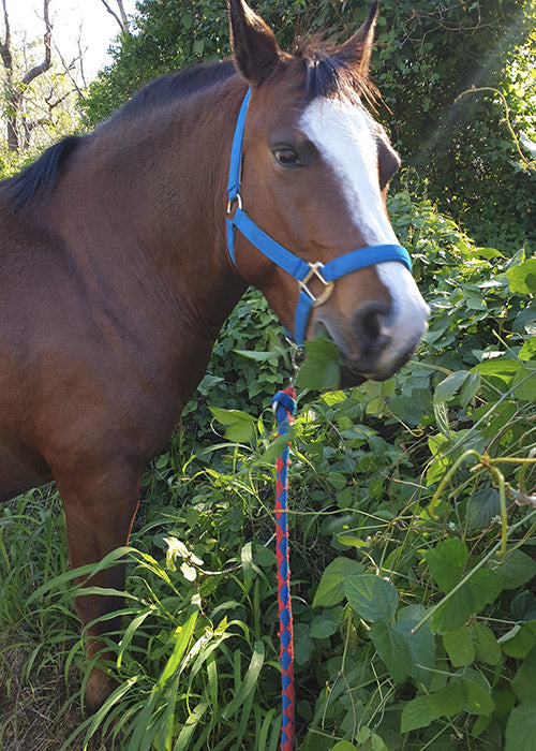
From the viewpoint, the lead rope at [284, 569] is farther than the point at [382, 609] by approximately 0.3 meters.
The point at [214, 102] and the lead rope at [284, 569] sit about 1.1 meters from each other.
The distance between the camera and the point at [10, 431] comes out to 1.6 meters.
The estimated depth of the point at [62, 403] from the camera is 1.5 meters.
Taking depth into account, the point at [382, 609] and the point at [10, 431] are 1.0 meters apart.
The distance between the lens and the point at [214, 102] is 1.6 meters.
